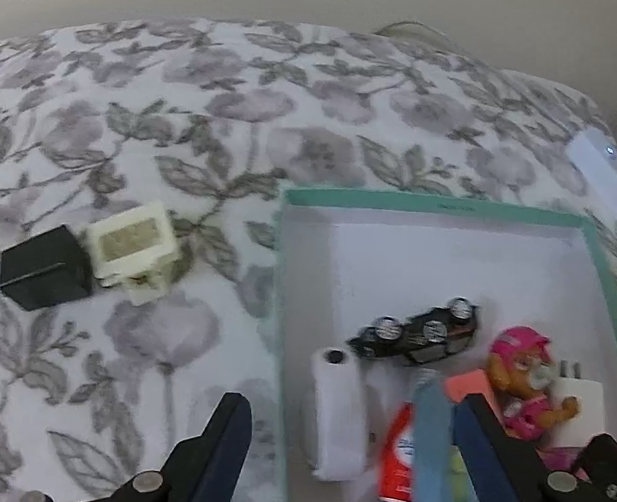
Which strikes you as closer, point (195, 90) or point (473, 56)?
point (195, 90)

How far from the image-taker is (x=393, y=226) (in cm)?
27.2

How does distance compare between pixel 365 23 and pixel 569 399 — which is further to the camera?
pixel 365 23

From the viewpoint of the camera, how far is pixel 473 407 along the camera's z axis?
0.325 feet

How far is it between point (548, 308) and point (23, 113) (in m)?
0.477

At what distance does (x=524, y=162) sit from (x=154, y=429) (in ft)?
1.157

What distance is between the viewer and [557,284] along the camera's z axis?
0.263 metres

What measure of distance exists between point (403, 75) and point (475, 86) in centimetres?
8.2

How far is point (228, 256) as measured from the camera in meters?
0.253

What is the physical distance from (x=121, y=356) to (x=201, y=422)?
61 millimetres

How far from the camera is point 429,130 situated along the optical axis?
0.334 metres

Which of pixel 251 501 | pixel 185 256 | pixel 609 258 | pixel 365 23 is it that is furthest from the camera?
pixel 365 23

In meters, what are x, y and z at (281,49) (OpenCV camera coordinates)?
(-0.030, -0.200, 0.377)

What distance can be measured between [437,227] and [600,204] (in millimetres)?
195

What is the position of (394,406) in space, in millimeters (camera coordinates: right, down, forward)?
(46, 84, 210)

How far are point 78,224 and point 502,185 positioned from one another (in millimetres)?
324

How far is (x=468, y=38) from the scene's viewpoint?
42.9 centimetres

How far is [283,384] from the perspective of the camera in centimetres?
20.6

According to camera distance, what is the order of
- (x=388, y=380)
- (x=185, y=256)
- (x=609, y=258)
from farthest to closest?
1. (x=609, y=258)
2. (x=185, y=256)
3. (x=388, y=380)

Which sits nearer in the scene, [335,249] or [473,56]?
[335,249]

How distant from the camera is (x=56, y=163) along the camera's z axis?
0.280 metres

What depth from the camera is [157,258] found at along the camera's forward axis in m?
0.226

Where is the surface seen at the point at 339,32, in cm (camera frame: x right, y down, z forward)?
(2.8, -23.8, 40.7)
